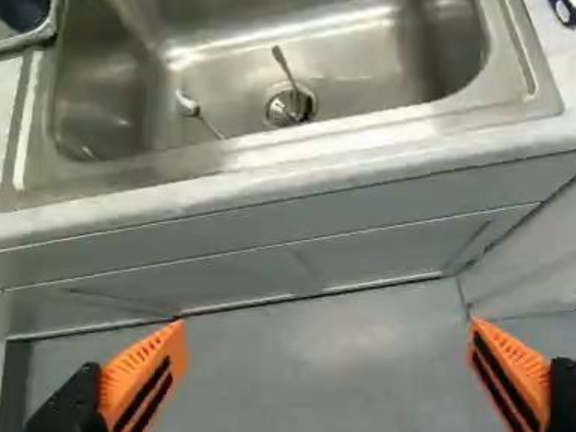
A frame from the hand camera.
> Is the spot at pixel column 483, row 8 more in the foreground than the spot at pixel column 41, row 345? (yes/no)
yes
> Find the distance between the spot at pixel column 84, row 122 and the spot at pixel column 95, row 11.
18.8 cm
> Give the depth of the spot at pixel column 320, row 294 relative to the camera.
107.3 cm
> Give me the range from the camera to the spot at pixel column 95, row 11.
59.5 cm
> The spot at pixel column 399, row 83 — depth?
62.0 cm
> farther from camera: the spot at pixel column 144, row 138 than the spot at pixel column 84, row 122? (yes/no)
yes
> The spot at pixel column 399, row 83 to the spot at pixel column 483, row 8, how far?
21.1 cm
